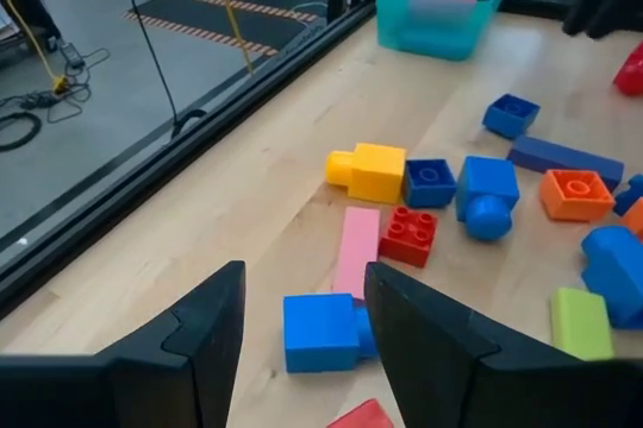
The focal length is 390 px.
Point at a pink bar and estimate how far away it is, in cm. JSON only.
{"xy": [359, 245], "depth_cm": 25.3}
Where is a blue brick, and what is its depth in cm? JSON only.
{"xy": [319, 331], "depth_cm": 19.7}
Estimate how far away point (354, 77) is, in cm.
43.0
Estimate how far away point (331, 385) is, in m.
0.209
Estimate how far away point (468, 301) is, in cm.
23.7
